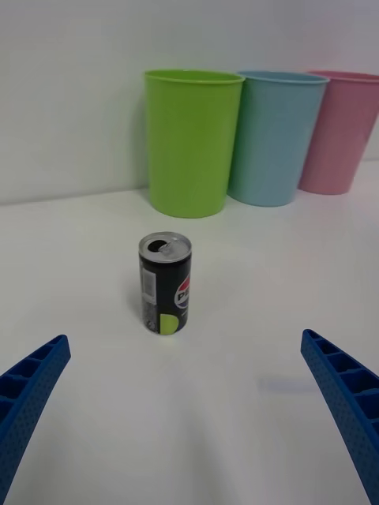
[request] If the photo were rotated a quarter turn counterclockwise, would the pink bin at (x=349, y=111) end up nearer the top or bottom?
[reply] Top.
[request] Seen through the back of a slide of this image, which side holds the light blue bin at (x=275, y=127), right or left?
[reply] Left.
